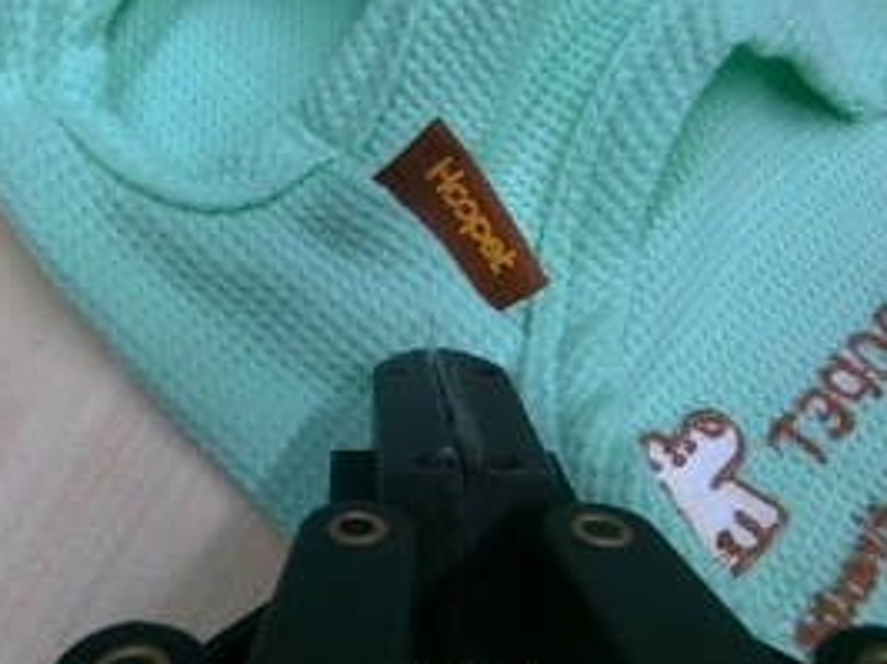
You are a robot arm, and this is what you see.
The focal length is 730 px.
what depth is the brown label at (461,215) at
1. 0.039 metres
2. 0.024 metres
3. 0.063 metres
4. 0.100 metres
4
